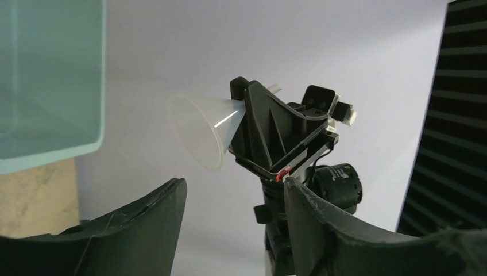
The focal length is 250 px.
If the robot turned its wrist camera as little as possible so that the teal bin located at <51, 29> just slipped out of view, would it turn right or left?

Right

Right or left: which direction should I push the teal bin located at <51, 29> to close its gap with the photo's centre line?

Right

